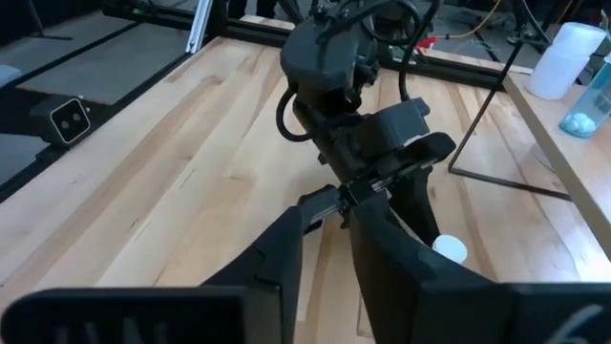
Input: camera to pixel column 197, row 281 distance pls
[A] 27.5 centimetres [B] 102.9 centimetres [C] 199.0 centimetres [D] 53.2 centimetres
Output: [A] 27.5 centimetres
Input: Pixel column 265, row 193 vs pixel column 191, row 128: is the first one farther from the camera?
[A] No [B] Yes
Output: [A] No
Input: Depth estimate for pixel column 478, row 69, please.
[A] 69.7 centimetres [B] 253.0 centimetres [C] 132.8 centimetres
Output: [A] 69.7 centimetres
Input: How long would a straight line from pixel column 478, row 69 to pixel column 265, row 193 be?
[A] 60.8 centimetres [B] 121.0 centimetres [C] 240.8 centimetres
Output: [A] 60.8 centimetres
Input: Pick the farther one: pixel column 166, row 110 or pixel column 420, row 199.
[A] pixel column 166, row 110 [B] pixel column 420, row 199
Output: [A] pixel column 166, row 110
Input: How far from the camera would you say pixel column 524, row 206 is?
[A] 39.5 centimetres [B] 18.9 centimetres [C] 173.0 centimetres [D] 82.7 centimetres
Output: [A] 39.5 centimetres
Input: Roughly how far is pixel column 166, row 110 from pixel column 420, row 199 in the actual scene?
[A] 23.1 centimetres [B] 37.9 centimetres
Output: [B] 37.9 centimetres
